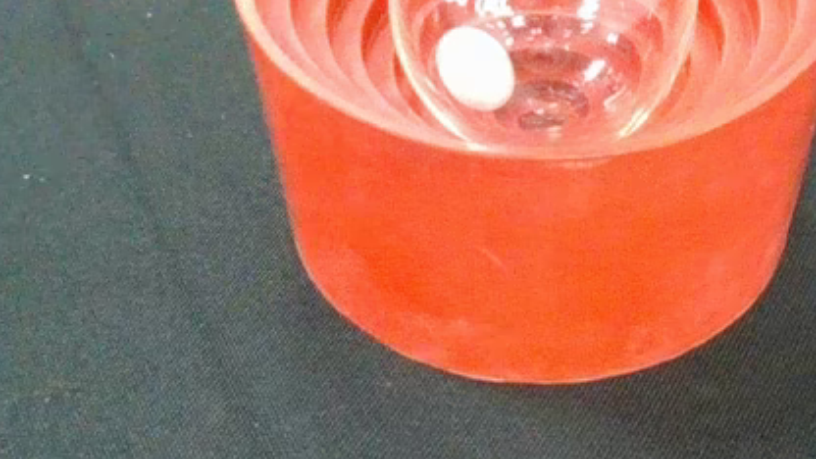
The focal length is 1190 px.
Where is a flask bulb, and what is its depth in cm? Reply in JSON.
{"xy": [548, 24], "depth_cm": 18.6}
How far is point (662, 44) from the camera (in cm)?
18.9
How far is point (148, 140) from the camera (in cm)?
23.6
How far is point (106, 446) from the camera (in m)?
0.19
